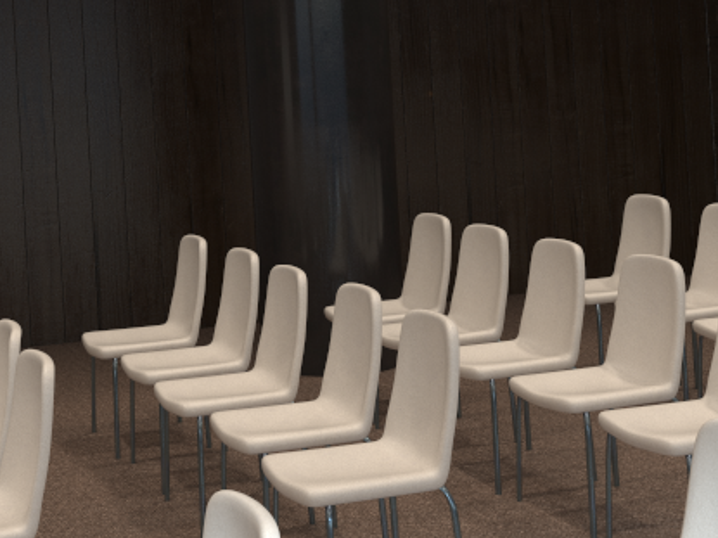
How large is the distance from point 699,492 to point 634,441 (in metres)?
1.58

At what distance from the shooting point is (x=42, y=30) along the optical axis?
9053 mm

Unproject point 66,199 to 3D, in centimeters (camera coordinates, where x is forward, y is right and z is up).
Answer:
(924, -179, 41)

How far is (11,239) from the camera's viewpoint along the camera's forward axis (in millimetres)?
9134

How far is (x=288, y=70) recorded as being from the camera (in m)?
7.98

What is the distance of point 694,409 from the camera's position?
17.5 feet

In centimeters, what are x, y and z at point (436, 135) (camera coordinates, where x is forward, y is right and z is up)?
(1019, 52, 89)

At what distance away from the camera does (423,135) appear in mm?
10148

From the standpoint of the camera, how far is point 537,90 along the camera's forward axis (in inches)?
412

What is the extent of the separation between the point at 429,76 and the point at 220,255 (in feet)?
6.07

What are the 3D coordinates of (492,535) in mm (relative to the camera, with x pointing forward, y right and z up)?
(5573, 448, -907)

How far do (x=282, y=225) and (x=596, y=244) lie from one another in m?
3.30

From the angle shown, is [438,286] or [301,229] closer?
[438,286]

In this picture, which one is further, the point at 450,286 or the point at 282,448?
the point at 450,286

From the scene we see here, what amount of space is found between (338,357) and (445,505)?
31.4 inches

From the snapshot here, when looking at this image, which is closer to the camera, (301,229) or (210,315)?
(301,229)

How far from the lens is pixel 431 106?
33.3ft

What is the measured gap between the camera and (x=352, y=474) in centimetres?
468

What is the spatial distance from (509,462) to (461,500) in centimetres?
55

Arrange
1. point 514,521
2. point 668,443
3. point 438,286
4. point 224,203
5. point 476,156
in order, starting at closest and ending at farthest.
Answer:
1. point 668,443
2. point 514,521
3. point 438,286
4. point 224,203
5. point 476,156

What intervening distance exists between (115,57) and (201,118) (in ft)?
2.24

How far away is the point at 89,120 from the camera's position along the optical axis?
924 centimetres

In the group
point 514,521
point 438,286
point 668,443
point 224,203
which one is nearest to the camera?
point 668,443
